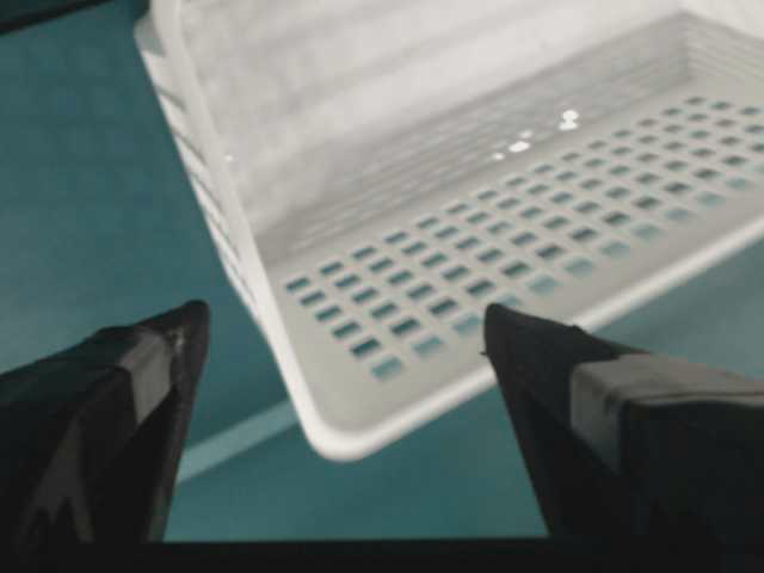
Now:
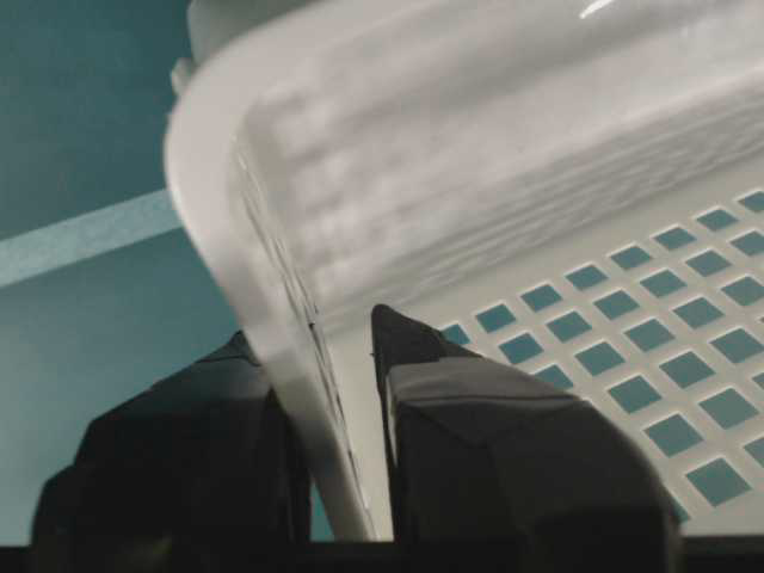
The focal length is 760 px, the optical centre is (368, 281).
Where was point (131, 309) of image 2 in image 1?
[228, 495]
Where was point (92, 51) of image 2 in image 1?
[211, 348]
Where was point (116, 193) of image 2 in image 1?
[221, 425]
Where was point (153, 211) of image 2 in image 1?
[242, 433]
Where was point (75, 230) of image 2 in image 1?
[197, 450]
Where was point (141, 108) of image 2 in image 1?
[236, 374]
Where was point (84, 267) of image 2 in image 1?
[201, 472]
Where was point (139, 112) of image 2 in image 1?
[235, 377]
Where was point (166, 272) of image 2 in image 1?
[249, 469]
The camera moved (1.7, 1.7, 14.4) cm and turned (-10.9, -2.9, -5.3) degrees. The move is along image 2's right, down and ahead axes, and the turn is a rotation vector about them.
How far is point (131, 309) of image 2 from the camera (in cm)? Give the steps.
In image 1: (228, 495)
Lens distortion: small
Corrected for the turn = (228, 495) rotated by (10.9, 2.9, 5.3) degrees = (260, 333)
Shift in x = 260 − 131 = 129 px
Pixels from centre = 260 − 368 = -108 px
Depth = (focal length × move right − pixels from centre × move ahead) ÷ shift = (760 × 1.7 − (-108) × 14.4) ÷ 129 = (1292 − (-1555.2)) ÷ 129 = 2847.2 ÷ 129 = 22.1 cm
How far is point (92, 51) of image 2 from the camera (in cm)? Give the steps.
In image 1: (211, 348)
Lens distortion: small
Corrected for the turn = (211, 348) rotated by (10.9, 2.9, 5.3) degrees = (252, 190)
Shift in x = 252 − 92 = 160 px
Pixels from centre = 252 − 368 = -116 px
Depth = (focal length × move right − pixels from centre × move ahead) ÷ shift = (760 × 1.7 − (-116) × 14.4) ÷ 160 = (1292 − (-1670.4)) ÷ 160 = 2962.4 ÷ 160 = 18.5 cm
